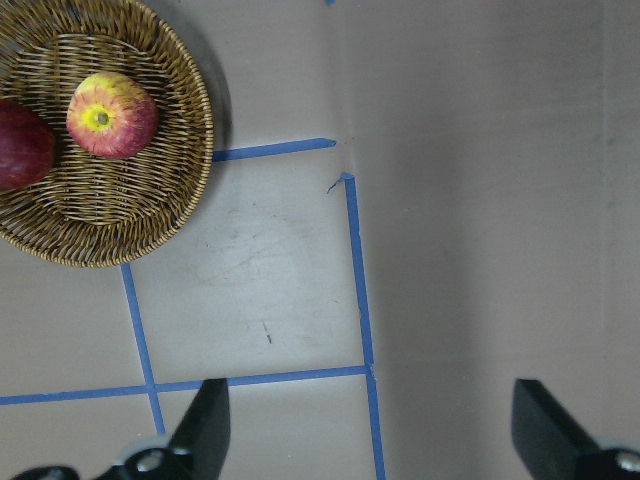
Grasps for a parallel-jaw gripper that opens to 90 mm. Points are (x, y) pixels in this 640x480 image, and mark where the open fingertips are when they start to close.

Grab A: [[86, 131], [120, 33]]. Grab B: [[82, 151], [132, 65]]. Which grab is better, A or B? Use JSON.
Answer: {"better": "B", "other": "finger_hits_object"}

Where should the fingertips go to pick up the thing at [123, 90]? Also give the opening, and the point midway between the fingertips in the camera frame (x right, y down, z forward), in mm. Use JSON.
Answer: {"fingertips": [[119, 169], [122, 62]], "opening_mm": 90, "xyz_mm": [-173, -107, 398]}

